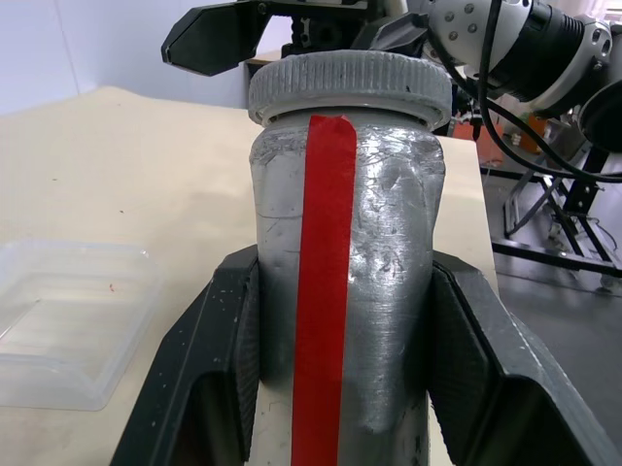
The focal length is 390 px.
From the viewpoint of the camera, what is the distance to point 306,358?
70mm

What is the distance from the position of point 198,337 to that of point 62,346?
22.3cm

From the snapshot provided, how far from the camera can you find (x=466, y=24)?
240mm

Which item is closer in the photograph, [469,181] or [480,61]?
[480,61]

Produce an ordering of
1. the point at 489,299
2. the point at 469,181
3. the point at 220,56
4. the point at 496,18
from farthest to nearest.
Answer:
the point at 469,181, the point at 496,18, the point at 220,56, the point at 489,299

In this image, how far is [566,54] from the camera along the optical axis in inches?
9.56

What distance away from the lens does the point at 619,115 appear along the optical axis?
239mm

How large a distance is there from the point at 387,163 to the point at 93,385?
8.48 inches

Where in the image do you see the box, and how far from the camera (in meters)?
[68, 325], 0.248 meters

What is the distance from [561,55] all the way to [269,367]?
27.6cm

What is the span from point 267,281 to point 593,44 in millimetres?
280

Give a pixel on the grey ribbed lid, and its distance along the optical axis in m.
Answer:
(350, 85), 0.073 m

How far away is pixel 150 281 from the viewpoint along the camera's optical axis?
29.0 cm

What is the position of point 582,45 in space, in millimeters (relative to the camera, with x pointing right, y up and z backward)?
(173, 121, -240)

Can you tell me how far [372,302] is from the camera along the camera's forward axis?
0.071 m

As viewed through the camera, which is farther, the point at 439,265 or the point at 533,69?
the point at 533,69

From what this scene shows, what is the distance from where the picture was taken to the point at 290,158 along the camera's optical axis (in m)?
0.077

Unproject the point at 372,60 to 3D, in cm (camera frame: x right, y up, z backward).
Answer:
(1.2, 3.3, -7.3)

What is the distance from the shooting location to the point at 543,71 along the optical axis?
9.80 inches
